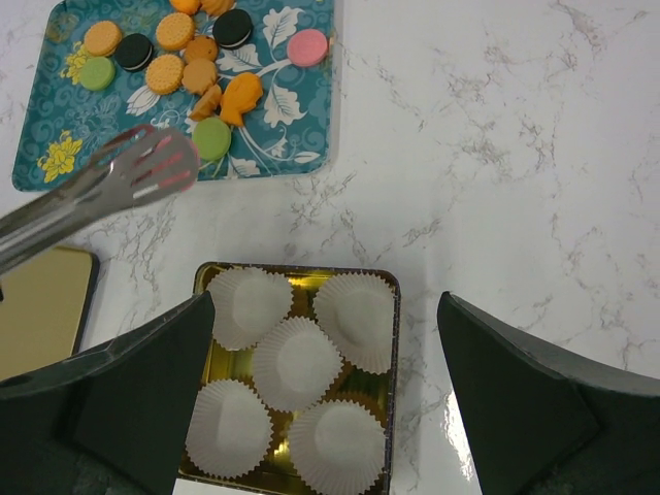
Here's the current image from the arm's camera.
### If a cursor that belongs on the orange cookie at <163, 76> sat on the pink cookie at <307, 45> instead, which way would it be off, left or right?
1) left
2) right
2

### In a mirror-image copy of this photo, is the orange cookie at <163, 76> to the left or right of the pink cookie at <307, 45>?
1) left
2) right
2

